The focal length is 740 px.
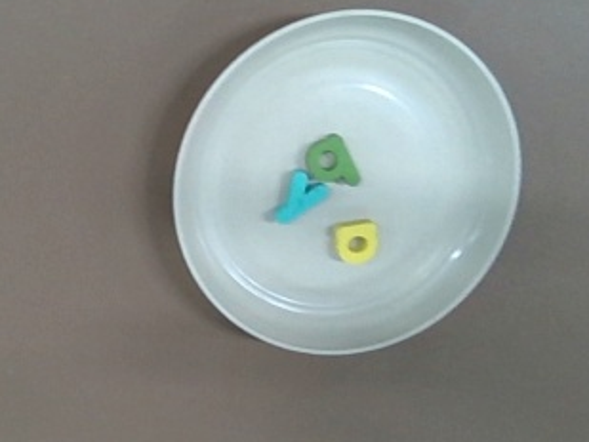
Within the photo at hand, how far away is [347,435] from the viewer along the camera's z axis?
49.9 cm

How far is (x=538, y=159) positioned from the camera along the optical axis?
1.554 ft

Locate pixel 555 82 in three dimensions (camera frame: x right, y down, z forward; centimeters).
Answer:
(14.9, -8.0, 46.2)

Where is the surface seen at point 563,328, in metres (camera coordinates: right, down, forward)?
(0.172, 0.071, 0.512)

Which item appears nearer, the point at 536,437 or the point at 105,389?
the point at 105,389

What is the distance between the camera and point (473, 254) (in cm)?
46.0

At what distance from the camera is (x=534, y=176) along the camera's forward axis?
47.6cm

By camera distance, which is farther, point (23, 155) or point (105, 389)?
point (105, 389)

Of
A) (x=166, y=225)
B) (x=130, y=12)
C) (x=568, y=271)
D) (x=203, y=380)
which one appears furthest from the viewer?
(x=568, y=271)

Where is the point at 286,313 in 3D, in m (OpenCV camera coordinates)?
(-0.006, 0.056, 0.451)

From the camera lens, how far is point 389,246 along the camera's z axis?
46.3 cm

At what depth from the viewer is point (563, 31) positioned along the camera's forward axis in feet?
1.49

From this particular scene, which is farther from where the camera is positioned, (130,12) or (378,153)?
(378,153)

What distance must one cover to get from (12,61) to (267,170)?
0.15 m

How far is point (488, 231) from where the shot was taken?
0.46 metres

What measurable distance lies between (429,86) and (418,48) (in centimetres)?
2.5

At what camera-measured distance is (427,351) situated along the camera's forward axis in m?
0.49

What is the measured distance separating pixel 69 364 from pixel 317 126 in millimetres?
208

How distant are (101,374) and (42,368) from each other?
0.121ft

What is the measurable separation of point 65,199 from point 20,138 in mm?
43

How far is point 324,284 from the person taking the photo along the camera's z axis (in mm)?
460

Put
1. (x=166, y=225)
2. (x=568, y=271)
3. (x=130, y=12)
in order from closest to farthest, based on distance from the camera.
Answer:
1. (x=130, y=12)
2. (x=166, y=225)
3. (x=568, y=271)

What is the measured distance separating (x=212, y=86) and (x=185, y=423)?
0.22 meters
